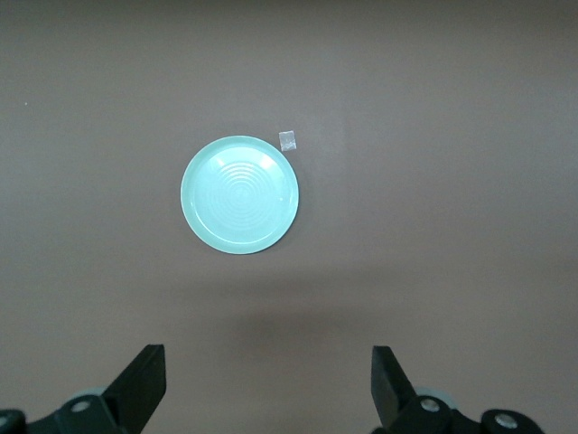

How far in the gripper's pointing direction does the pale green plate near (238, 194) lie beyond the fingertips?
~39.8 centimeters

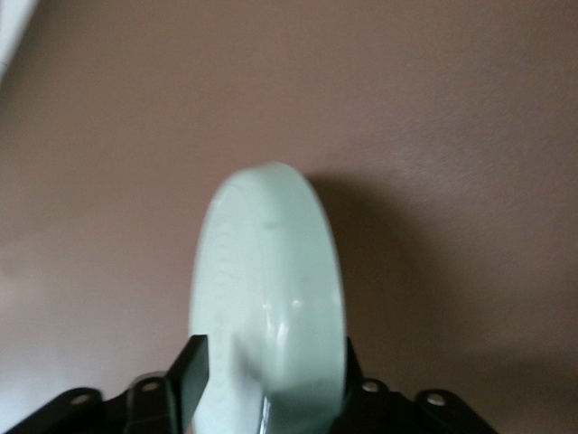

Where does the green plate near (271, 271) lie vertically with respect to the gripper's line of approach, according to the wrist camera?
4.7 centimeters up

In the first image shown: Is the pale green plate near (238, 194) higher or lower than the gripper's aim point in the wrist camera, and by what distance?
6.9 centimeters up

